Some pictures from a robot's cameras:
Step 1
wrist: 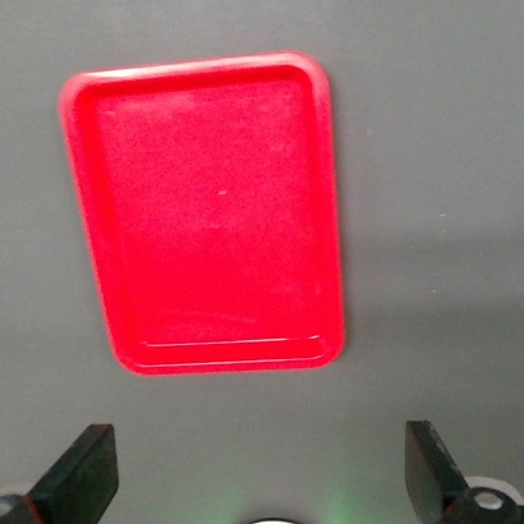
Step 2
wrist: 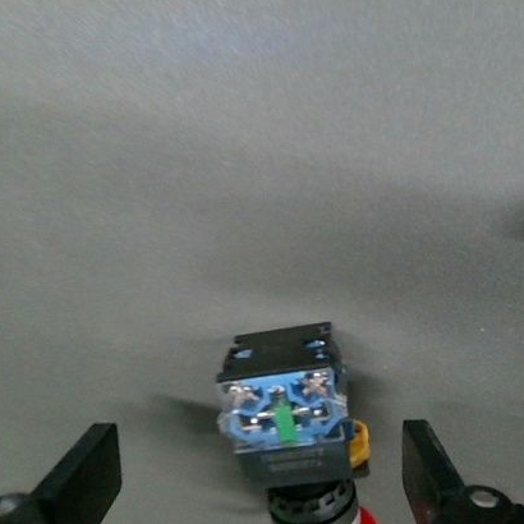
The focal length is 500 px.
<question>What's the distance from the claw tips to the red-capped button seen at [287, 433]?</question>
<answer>3.1 cm</answer>
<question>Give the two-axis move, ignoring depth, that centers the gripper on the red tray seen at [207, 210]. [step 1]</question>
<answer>left 8.4 cm / up 9.1 cm</answer>
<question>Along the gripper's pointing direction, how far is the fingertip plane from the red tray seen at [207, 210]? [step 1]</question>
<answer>38.3 cm</answer>
